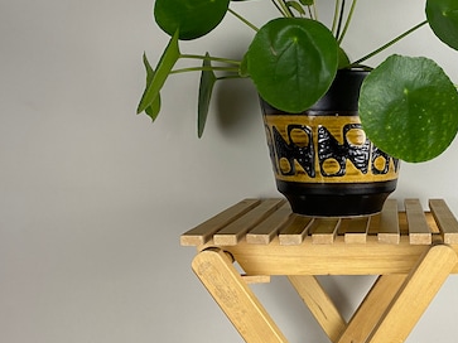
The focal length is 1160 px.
The real-world width of the ceramic pot located at (329, 155) is close to 0.114 m.
The estimated depth of the slatted tabletop located at (327, 228) from the camera is 1.101 m.
As the crow flies, the slatted tabletop located at (327, 228) to the houseplant located at (322, 61) is 0.171 m.
The houseplant located at (322, 61) sits 1.009 m from the camera.
From where the picture was taken, the ceramic pot located at (329, 155) is about 1.115 m away.
